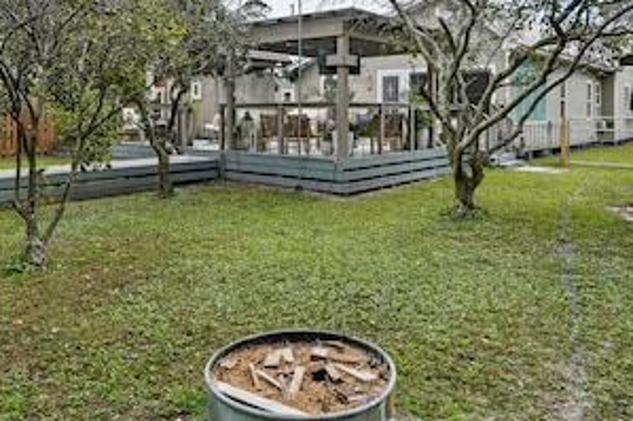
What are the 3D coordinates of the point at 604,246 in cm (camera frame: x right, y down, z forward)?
(285, 30, 612)

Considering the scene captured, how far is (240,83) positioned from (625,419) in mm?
12123

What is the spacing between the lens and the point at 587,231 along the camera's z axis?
6.81 m

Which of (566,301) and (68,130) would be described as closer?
(566,301)

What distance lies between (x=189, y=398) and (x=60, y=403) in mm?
612

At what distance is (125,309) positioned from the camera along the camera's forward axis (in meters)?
4.12

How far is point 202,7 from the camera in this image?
848 cm

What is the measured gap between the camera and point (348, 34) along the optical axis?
8663 mm

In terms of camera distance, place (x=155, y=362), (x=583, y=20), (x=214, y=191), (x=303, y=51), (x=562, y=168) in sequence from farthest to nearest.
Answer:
(x=562, y=168) → (x=303, y=51) → (x=214, y=191) → (x=583, y=20) → (x=155, y=362)

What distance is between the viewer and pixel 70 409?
2.84 m

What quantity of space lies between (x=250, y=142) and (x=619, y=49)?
6.12 m

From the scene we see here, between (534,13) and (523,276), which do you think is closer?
(523,276)

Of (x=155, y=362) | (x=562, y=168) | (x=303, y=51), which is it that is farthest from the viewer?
(x=562, y=168)

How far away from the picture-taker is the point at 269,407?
242 centimetres

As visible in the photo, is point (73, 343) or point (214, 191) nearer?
point (73, 343)

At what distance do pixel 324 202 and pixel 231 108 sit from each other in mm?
2895

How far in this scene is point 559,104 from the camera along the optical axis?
56.6 feet

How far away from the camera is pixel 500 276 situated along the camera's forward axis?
198 inches

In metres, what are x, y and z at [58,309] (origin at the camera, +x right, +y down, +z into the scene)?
(-1.80, 0.66, 4.10)

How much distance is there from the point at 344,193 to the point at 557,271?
4.26 m

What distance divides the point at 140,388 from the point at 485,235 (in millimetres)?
4434

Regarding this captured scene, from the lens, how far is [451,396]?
3051 millimetres

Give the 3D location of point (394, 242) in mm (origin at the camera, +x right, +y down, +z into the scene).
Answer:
(789, 276, 6175)
